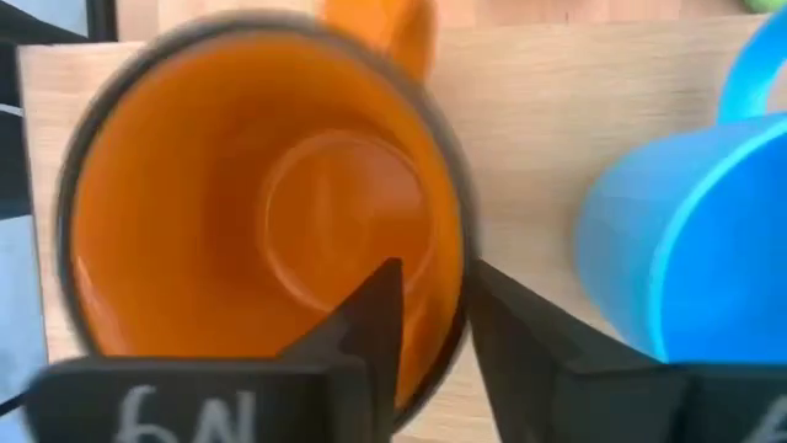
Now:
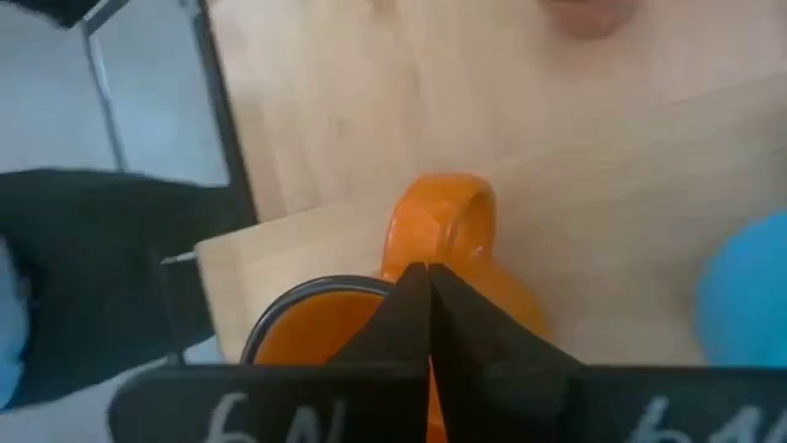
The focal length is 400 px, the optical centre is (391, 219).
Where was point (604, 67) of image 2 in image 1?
[525, 23]
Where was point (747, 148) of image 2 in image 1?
[643, 85]
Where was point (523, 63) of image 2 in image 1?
out of view
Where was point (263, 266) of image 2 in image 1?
hidden
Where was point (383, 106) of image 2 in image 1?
out of view
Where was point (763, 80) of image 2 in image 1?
[672, 27]
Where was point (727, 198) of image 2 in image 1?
[616, 127]
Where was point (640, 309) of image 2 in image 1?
[518, 217]
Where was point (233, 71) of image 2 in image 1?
out of view
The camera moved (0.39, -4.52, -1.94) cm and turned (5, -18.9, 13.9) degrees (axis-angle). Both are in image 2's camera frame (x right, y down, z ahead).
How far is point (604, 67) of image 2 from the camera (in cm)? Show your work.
Same point in image 1: (525, 23)
Lens distortion: small
Corrected for the turn = (525, 23) rotated by (-5, 18.9, -13.9) degrees = (626, -9)
Parallax in y = -9 - 67 = -76 px
Pixels from centre = -9 - 219 = -228 px
Depth = (focal length · move down - pixels from centre · move ahead) / parallax = (400 · (-4.52) - (-228) · (-1.94)) / (-76) = (-1808 - 442.32) / (-76) = -2250.32 / (-76) = 29.6 cm
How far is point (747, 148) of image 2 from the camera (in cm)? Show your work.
Same point in image 1: (643, 85)
Lens distortion: small
Corrected for the turn = (643, 85) rotated by (-5, 18.9, -13.9) degrees = (814, -2)
Parallax in y = -2 - 148 = -150 px
Pixels from centre = -2 - 219 = -221 px
Depth = (focal length · move down - pixels from centre · move ahead) / parallax = (400 · (-4.52) - (-221) · (-1.94)) / (-150) = (-1808 - 428.74) / (-150) = -2236.74 / (-150) = 14.9 cm
